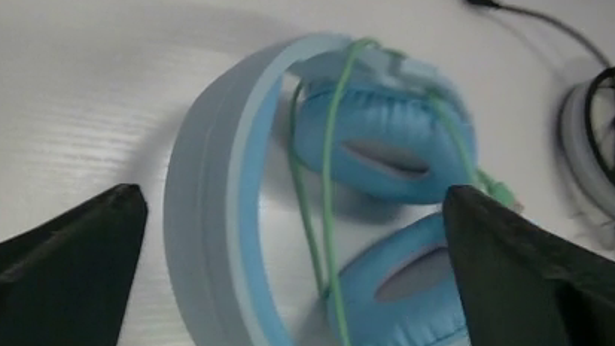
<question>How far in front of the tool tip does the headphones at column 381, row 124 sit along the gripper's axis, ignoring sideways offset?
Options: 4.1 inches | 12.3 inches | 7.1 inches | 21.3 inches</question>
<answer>4.1 inches</answer>
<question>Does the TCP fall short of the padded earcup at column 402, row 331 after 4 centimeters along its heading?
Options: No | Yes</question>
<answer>No</answer>
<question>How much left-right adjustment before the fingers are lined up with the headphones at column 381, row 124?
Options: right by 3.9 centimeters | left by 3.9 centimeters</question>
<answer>right by 3.9 centimeters</answer>
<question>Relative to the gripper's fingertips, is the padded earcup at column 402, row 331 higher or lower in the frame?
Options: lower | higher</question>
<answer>lower</answer>
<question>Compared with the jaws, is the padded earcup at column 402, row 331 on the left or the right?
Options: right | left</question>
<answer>right</answer>
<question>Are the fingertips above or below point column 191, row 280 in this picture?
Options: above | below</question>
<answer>above</answer>
